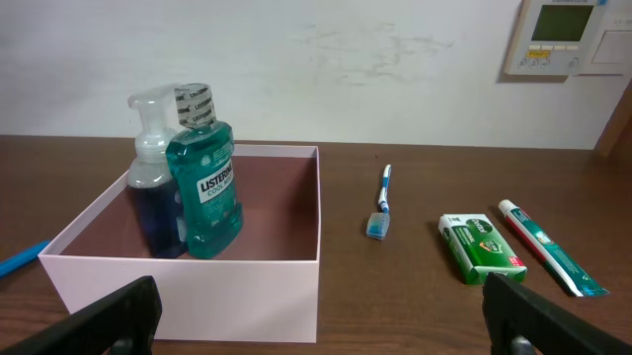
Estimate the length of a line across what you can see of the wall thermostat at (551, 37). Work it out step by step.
Actual span ≈ 13.4 cm
Edges: (513, 37), (594, 37)
Apparent span = 594 - 513 = 81 px
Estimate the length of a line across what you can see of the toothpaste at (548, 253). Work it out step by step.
Actual span ≈ 13.7 cm
Edges: (499, 206), (592, 295)
Apparent span = √((592 - 499)² + (295 - 206)²) = 129 px
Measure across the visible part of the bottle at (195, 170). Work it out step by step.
Actual span ≈ 5.9 cm
Edges: (173, 174), (233, 166)
Apparent span = √((233 - 173)² + (174 - 166)²) = 61 px
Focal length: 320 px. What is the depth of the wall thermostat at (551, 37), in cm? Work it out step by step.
Depth = focal length · actual span / apparent span = 320 · 13.4 / 81 = 52.9 cm
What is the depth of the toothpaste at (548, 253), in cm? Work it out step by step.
Depth = focal length · actual span / apparent span = 320 · 13.7 / 129 = 34.0 cm
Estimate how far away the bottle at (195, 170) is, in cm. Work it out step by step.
Depth = focal length · actual span / apparent span = 320 · 5.9 / 61 = 31.0 cm
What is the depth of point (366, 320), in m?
0.279
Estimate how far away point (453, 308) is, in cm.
29.3
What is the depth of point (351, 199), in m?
0.450
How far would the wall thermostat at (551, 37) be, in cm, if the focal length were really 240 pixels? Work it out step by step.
Depth = focal length · actual span / apparent span = 240 · 13.4 / 81 = 39.7 cm
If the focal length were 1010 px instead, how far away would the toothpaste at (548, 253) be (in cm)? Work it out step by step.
Depth = focal length · actual span / apparent span = 1010 · 13.7 / 129 = 107.3 cm
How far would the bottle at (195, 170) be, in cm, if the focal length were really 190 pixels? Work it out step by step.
Depth = focal length · actual span / apparent span = 190 · 5.9 / 61 = 18.4 cm
